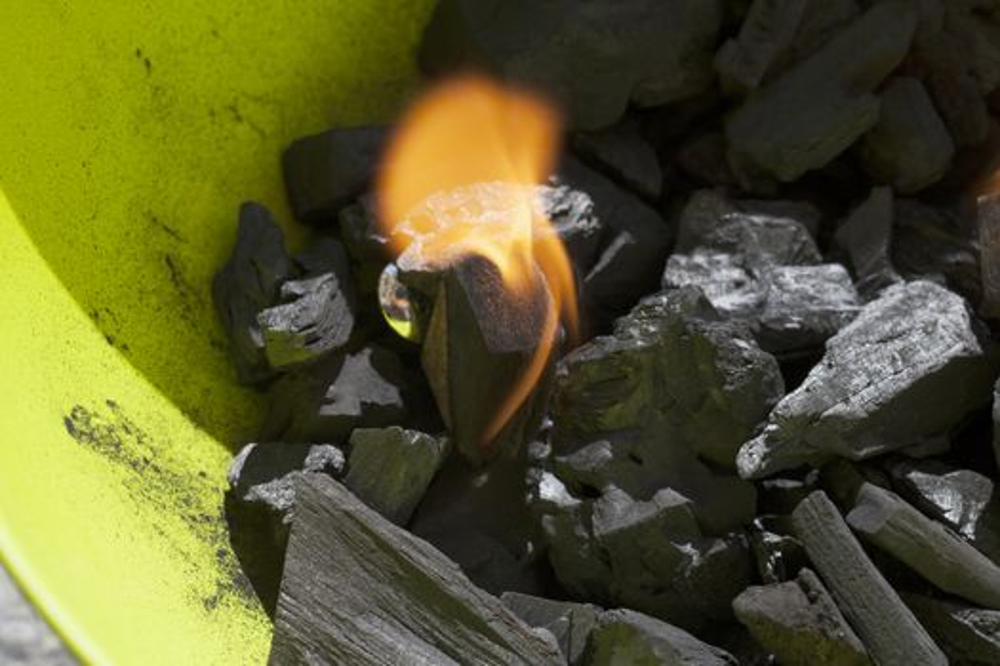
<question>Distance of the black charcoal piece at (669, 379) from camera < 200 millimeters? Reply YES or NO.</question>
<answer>NO</answer>
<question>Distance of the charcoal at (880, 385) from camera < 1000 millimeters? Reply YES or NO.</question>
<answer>YES</answer>
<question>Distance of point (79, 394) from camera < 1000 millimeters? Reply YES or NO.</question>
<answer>YES</answer>
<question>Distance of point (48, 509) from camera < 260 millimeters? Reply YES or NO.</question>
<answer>NO</answer>
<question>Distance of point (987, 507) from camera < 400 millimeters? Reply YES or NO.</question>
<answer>NO</answer>
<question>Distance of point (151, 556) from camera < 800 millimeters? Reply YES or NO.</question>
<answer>YES</answer>
